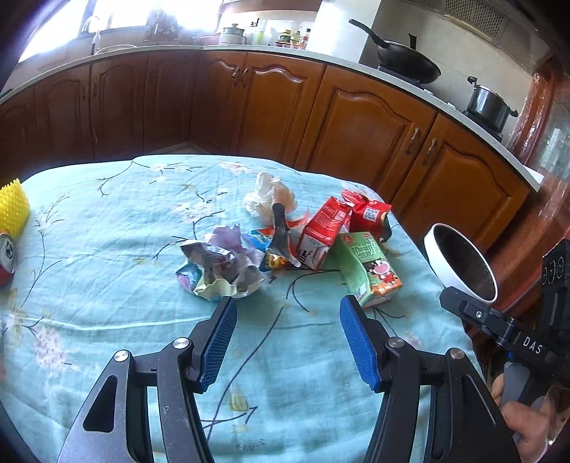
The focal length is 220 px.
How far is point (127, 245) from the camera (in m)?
0.199
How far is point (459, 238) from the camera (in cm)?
38.9
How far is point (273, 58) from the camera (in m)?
0.741
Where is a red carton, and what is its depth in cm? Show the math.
Location: (319, 233)
Edge pixels: (307, 224), (334, 239)
Span in the image = sqrt((334 - 307)**2 + (239 - 224)**2) = 31 px
True span ~ 3.2 cm
Depth = focal length * true span / span in the image = 220 * 3.2 / 31 = 22.7 cm
